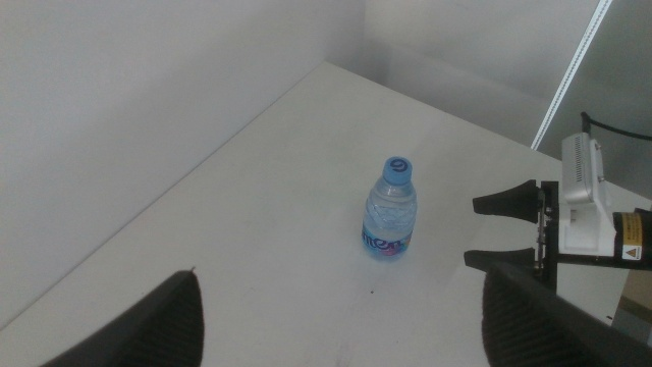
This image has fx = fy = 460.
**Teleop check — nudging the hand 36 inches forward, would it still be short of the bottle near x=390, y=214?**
No.

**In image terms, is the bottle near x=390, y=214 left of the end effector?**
No.

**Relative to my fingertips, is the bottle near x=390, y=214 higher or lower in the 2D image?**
Higher.

